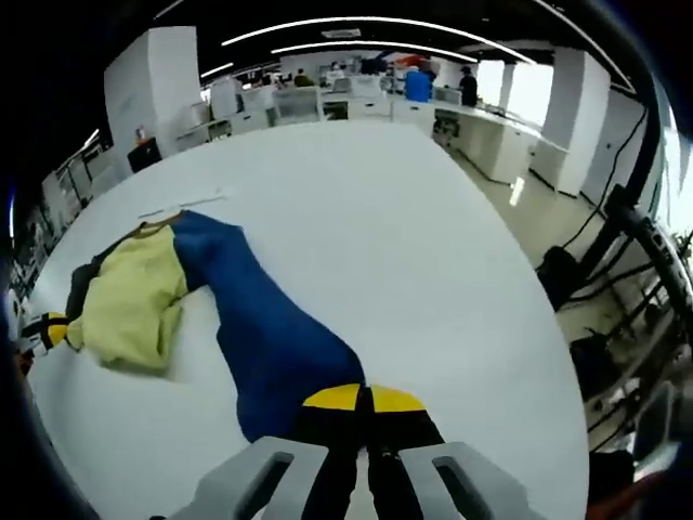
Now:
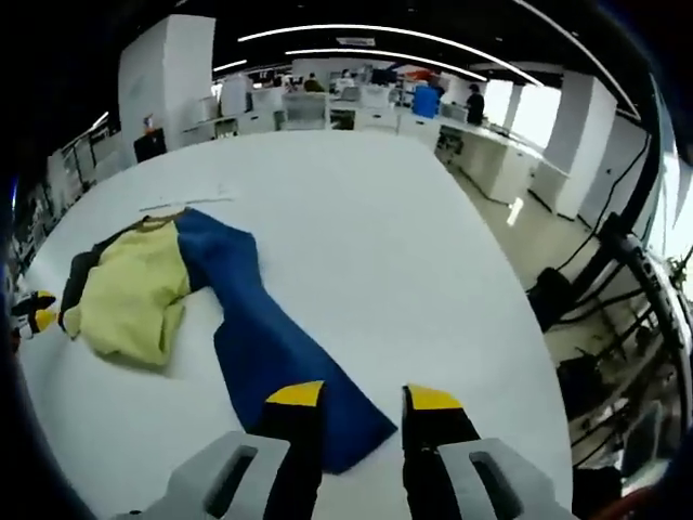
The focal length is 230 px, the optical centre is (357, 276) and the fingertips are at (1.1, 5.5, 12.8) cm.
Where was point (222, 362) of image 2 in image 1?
[229, 360]
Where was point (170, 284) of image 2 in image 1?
[167, 286]
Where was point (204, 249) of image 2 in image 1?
[200, 249]
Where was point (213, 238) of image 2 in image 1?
[210, 238]
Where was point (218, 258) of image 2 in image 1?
[215, 257]
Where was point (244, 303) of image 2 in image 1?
[242, 299]
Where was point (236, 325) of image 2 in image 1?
[236, 322]
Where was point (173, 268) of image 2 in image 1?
[171, 270]
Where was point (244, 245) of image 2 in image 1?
[240, 241]
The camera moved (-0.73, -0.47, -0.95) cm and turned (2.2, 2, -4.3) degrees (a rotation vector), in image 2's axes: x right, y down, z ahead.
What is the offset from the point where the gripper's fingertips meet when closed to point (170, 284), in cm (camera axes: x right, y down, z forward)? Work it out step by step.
In image 1: (167, 286)
Lens distortion: too large to triangulate
Estimated depth: about 18.5 cm
Right of the camera: about -20.0 cm
Down from the camera: about 0.8 cm
Offset = (right, down, depth) - fingertips = (-20.0, 0.8, 18.5) - (1.1, 5.5, 12.8) = (-21.1, -4.7, 5.7) cm
Between the fingers? no
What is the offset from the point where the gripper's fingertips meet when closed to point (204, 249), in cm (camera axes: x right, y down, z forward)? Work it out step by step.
In image 1: (200, 249)
Lens distortion: too large to triangulate
Estimated depth: about 21.9 cm
Right of the camera: about -17.6 cm
Down from the camera: about -3.1 cm
Offset = (right, down, depth) - fingertips = (-17.6, -3.1, 21.9) - (1.1, 5.5, 12.8) = (-18.7, -8.6, 9.1) cm
Between the fingers? no
